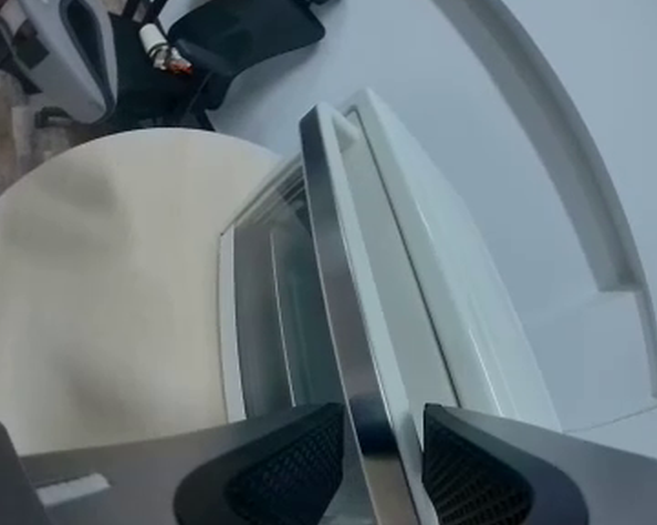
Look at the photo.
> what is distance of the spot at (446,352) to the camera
Depth: 119 millimetres.
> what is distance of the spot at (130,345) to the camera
Depth: 244 millimetres.
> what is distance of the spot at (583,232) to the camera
Depth: 790 millimetres.
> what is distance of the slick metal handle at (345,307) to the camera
Depth: 127 millimetres.
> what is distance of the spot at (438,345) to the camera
Depth: 125 millimetres.
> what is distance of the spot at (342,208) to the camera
Depth: 147 millimetres.
